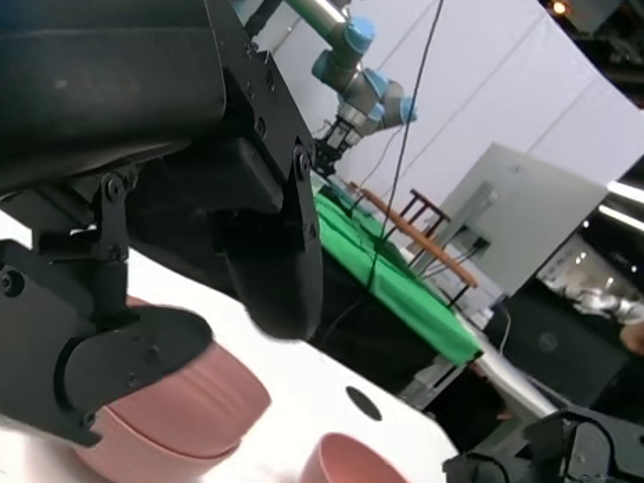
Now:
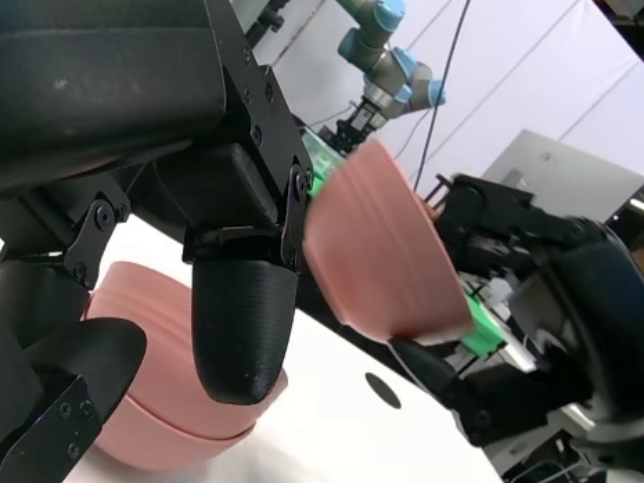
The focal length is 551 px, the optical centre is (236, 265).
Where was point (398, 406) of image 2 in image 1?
[378, 418]
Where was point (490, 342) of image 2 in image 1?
[467, 351]
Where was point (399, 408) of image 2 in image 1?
[380, 420]
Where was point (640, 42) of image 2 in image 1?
[600, 56]
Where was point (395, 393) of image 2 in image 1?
[375, 405]
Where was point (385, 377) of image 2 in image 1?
[365, 389]
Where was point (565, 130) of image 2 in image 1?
[532, 144]
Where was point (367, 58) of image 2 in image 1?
[340, 79]
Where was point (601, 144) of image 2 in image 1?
[568, 156]
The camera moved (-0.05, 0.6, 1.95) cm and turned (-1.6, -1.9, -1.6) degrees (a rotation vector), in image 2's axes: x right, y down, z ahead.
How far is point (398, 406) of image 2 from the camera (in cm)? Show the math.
In image 1: (378, 418)
Lens distortion: small
Corrected for the turn = (378, 418) rotated by (1.6, 1.9, 1.6) degrees = (392, 407)
Disparity in x = 392 - 398 = -6 px, too small to triangulate
Estimated depth ≈ 65.4 cm
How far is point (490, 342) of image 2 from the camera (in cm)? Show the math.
In image 1: (467, 351)
Lens distortion: small
Corrected for the turn = (467, 351) rotated by (1.6, 1.9, 1.6) degrees = (485, 343)
Disparity in x = 485 - 490 = -5 px, too small to triangulate
Estimated depth ≈ 111.4 cm
